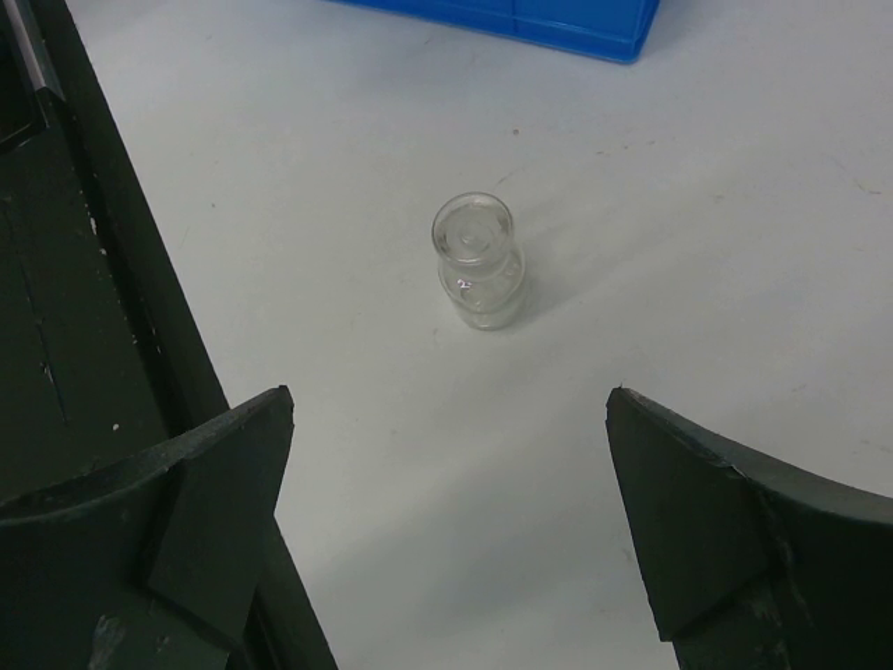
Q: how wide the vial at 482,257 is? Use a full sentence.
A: The physical width of the vial at 482,257 comes out to 1.6 inches.
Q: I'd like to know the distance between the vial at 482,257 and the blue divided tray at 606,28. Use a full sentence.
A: The vial at 482,257 and the blue divided tray at 606,28 are 7.9 inches apart.
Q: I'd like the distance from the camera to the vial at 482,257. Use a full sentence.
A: From the lens, the vial at 482,257 is about 9.8 inches away.
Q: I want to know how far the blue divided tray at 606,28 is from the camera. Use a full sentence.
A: The estimated depth of the blue divided tray at 606,28 from the camera is 13.4 inches.
